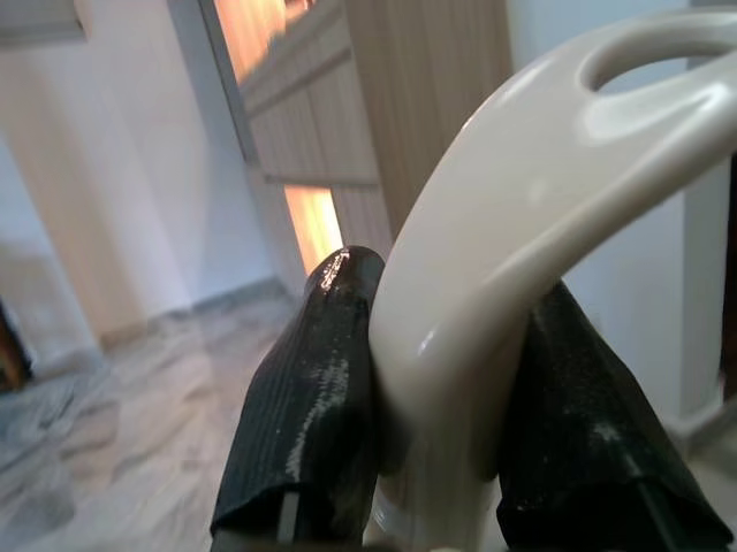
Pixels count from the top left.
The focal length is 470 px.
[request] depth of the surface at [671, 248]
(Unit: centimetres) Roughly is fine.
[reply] 95 centimetres
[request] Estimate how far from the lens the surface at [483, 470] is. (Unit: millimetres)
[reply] 72 millimetres
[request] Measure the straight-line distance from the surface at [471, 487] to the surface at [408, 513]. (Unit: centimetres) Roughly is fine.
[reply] 1 centimetre
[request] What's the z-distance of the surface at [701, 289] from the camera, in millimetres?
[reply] 951 millimetres
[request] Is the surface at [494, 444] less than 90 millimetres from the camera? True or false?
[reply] True
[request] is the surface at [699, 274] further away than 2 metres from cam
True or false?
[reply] False
